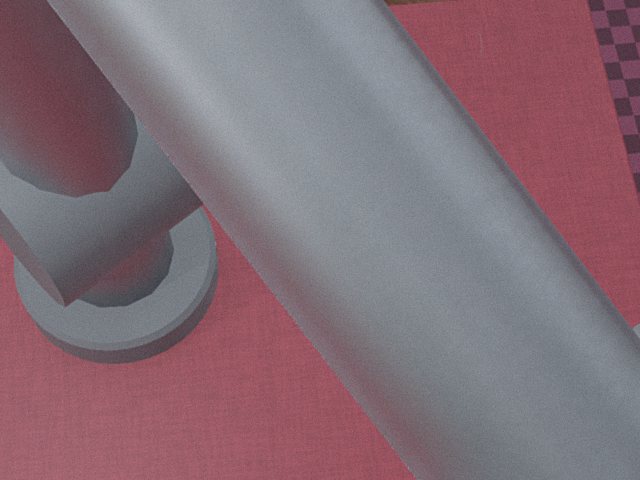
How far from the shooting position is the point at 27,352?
2.688ft

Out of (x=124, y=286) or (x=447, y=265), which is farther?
(x=124, y=286)

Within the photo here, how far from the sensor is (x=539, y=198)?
877 mm

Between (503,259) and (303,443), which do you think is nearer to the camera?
(503,259)

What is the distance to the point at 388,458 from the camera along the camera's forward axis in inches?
30.98

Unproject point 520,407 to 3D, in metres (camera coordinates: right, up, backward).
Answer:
(0.057, -0.048, -0.328)

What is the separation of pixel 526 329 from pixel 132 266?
18.17 inches

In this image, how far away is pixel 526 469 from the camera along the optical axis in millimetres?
330

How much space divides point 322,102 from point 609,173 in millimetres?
606

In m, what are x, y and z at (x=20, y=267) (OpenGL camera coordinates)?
(-0.211, -0.019, -0.810)

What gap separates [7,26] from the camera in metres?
0.548

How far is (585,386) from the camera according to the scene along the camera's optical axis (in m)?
0.331

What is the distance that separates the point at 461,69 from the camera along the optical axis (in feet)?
3.047

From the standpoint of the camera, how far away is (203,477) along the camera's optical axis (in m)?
0.780

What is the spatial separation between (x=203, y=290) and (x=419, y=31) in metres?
0.298

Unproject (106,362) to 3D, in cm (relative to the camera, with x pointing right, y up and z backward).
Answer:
(-15.0, -8.6, -80.9)

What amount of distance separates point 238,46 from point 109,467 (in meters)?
0.519

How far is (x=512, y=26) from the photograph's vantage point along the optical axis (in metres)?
0.948

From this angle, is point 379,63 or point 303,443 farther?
point 303,443

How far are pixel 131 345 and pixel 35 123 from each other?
22.6 centimetres

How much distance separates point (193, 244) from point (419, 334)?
50.6 centimetres
